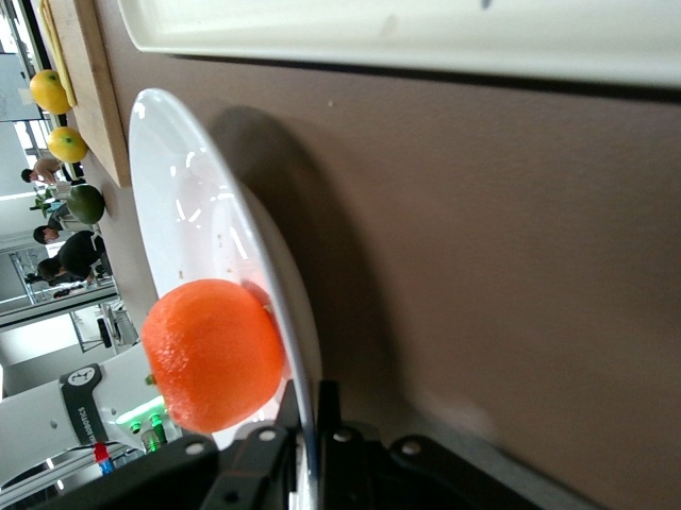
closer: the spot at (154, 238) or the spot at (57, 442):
the spot at (154, 238)
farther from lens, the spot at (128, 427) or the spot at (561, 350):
the spot at (128, 427)
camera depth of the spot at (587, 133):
6.8 cm
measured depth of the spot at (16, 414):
57.3 cm
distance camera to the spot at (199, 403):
17.8 cm
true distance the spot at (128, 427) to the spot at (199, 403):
56.7 cm
